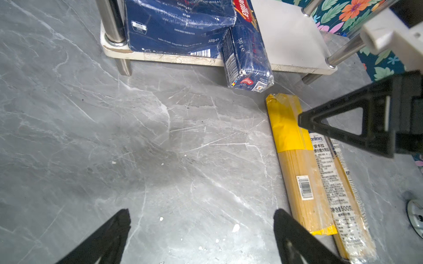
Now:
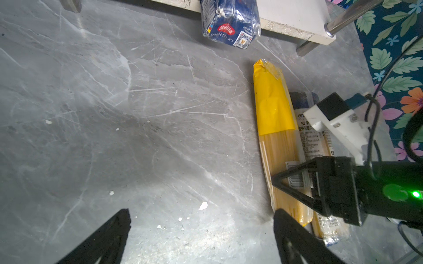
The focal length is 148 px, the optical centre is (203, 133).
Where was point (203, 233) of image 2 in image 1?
[238, 254]
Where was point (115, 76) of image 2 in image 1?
[158, 121]
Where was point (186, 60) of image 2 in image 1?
[210, 101]
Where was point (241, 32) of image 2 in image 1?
[258, 82]
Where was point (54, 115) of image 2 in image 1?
[117, 157]
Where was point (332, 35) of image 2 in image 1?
[334, 67]
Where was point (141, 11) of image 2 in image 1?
[174, 67]
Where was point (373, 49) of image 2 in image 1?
[376, 68]
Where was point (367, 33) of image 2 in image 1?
[367, 54]
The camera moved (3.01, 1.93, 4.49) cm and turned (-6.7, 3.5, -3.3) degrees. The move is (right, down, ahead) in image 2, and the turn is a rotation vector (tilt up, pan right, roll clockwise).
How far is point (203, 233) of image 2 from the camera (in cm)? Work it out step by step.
Match in image 1: (238, 254)
Lens distortion: small, but non-square pixels can throw off triangulation
Depth by eye ≈ 20.6 cm
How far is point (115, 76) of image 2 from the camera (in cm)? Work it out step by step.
Match in image 1: (158, 121)
Lens distortion: small
Corrected for the turn = (158, 121) rotated by (6.7, -3.5, 3.3) degrees = (148, 100)
Disparity in x = 148 − 115 = 33 px
Pixels from centre = 148 − 203 = -55 px
Depth = (focal length × move right − pixels from centre × move ahead) / disparity = (148 × 3.01 − (-55) × 4.49) / 33 = (445.48 − (-246.95)) / 33 = 692.43 / 33 = 21.0 cm
